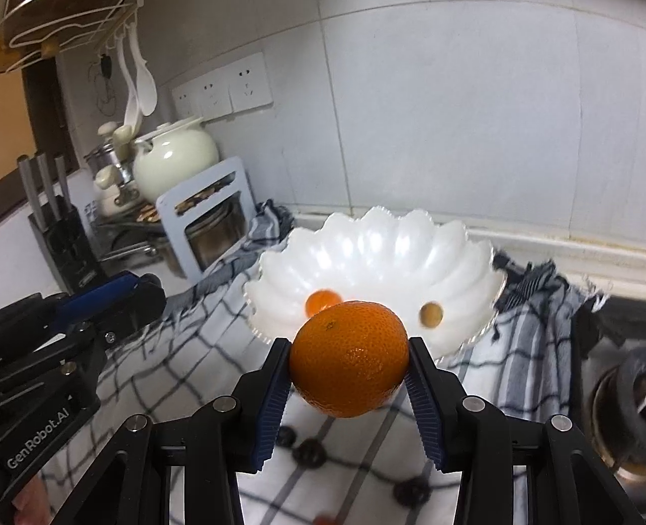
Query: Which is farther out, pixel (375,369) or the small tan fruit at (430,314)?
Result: It's the small tan fruit at (430,314).
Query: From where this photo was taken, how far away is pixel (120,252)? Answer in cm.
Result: Estimated at 53.6 centimeters.
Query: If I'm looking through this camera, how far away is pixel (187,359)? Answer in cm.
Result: Maybe 35.6 centimeters.
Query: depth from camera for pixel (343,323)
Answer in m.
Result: Pixel (343,323) sits about 0.106 meters away.
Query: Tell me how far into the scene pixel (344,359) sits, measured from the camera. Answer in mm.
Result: Around 98 millimeters.
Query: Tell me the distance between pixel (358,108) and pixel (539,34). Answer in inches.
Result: About 10.5 inches apart.
